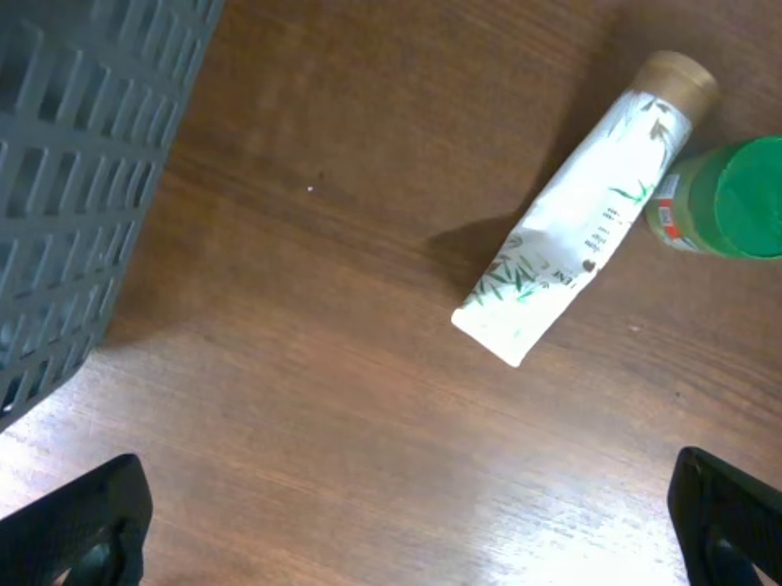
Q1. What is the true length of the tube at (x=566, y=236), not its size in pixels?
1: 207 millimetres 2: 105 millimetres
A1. 1

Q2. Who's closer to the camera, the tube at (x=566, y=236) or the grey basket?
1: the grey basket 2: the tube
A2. 1

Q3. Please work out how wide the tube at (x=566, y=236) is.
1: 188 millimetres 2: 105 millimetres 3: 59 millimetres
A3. 3

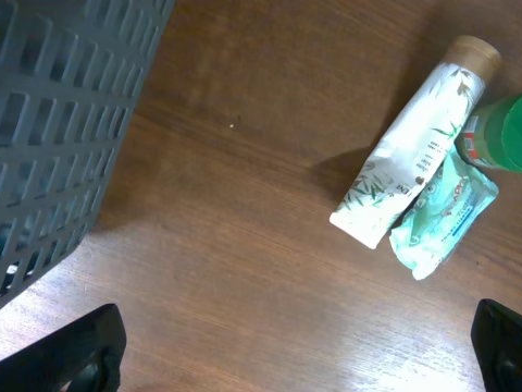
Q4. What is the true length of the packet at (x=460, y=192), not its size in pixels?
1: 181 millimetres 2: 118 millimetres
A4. 2

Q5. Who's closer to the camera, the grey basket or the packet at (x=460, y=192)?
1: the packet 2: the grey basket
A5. 2

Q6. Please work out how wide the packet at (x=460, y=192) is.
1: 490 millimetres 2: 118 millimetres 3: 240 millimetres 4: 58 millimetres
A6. 4

